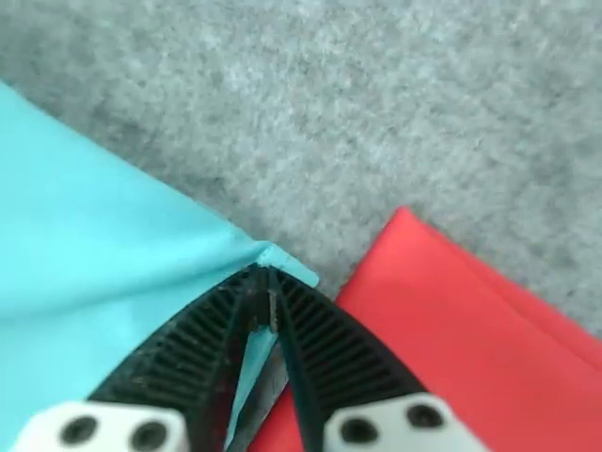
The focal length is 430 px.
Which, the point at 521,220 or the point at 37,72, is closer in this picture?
the point at 37,72

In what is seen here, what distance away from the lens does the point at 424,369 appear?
0.13m

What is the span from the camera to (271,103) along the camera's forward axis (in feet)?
0.38

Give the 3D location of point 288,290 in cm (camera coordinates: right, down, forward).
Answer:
(-0.2, 1.9, 11.8)

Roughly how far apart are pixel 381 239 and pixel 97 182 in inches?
3.08

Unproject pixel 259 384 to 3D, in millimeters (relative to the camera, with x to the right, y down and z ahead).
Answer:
(-12, 52, 135)

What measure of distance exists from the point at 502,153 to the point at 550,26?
0.04 meters

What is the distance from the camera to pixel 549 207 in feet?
0.44

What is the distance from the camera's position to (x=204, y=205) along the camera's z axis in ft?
0.39

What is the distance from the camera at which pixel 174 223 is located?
11.5cm

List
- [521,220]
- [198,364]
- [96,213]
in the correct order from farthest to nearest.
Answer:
[521,220] > [96,213] > [198,364]

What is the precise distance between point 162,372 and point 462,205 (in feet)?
0.31

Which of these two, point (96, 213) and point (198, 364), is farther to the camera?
point (96, 213)

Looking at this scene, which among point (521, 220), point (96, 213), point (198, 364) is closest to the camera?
point (198, 364)

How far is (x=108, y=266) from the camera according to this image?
0.11 meters

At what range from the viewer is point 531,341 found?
12.9 cm

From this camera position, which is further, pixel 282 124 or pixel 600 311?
pixel 600 311

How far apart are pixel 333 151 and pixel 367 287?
40 mm

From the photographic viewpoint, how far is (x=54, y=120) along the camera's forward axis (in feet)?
0.35

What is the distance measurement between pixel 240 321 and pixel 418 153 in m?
0.07

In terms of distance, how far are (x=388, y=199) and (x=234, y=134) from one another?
4.8 cm

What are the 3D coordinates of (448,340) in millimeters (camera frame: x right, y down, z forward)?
(45, 35, 126)

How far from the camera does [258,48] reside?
111 millimetres
